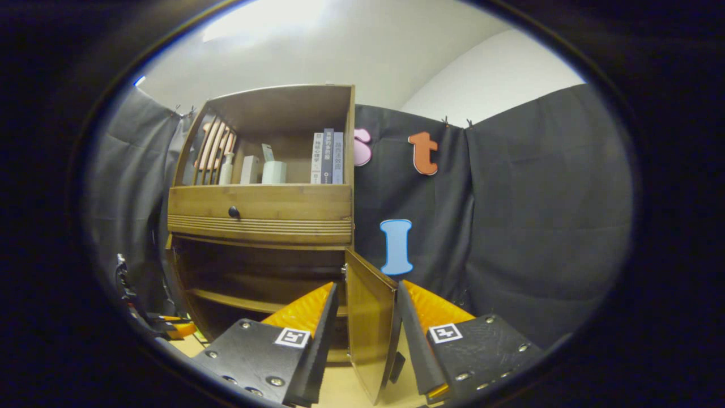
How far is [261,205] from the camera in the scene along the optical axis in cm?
36.8

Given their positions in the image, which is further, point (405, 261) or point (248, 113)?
point (405, 261)

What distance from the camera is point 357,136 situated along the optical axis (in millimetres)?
933

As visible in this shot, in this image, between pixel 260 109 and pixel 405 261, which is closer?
pixel 260 109

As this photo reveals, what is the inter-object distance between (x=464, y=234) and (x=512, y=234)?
0.271 metres

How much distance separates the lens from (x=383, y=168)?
88.8 centimetres

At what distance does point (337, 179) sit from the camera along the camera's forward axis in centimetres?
64.1

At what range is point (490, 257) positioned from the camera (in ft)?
2.286

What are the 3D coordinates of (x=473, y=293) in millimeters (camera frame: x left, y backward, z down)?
(-556, -708, 489)

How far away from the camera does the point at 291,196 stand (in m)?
0.384

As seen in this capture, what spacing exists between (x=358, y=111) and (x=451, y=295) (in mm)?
1310

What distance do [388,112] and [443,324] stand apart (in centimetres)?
121.7

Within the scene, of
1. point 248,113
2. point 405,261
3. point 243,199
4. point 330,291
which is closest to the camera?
point 330,291

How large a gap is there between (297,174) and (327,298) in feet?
2.268

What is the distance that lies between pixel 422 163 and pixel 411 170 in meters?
0.098

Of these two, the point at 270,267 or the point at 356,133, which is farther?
the point at 356,133

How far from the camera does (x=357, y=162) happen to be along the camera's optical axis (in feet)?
2.862

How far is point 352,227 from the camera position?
0.400 meters

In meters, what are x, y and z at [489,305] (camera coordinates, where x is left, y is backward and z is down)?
(-0.597, -0.593, 0.525)

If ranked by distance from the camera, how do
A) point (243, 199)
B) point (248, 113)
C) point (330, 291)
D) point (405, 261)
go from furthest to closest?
point (405, 261) > point (248, 113) > point (243, 199) > point (330, 291)

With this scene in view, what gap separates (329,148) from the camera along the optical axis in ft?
2.126

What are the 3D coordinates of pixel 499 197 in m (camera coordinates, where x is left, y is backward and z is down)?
(-0.685, -0.734, -0.062)

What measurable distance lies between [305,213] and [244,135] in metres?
0.699
